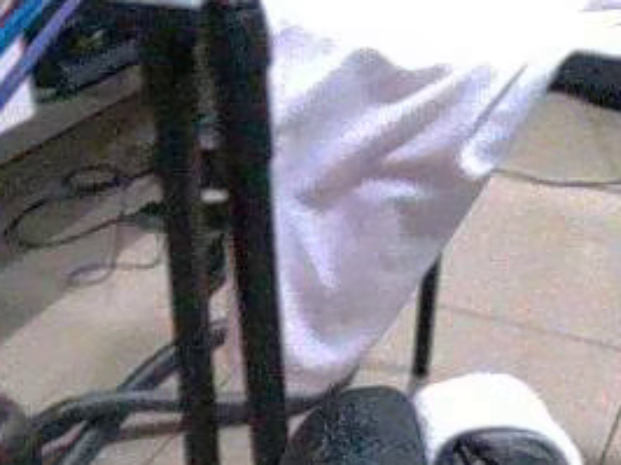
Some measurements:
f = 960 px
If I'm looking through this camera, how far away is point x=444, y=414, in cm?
8 centimetres
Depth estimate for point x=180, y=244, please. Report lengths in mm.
701 millimetres
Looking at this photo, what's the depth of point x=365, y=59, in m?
0.51 metres
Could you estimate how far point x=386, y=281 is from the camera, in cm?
59 centimetres
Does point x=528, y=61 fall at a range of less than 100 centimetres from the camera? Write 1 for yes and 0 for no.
1
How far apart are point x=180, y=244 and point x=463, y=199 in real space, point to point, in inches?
9 inches
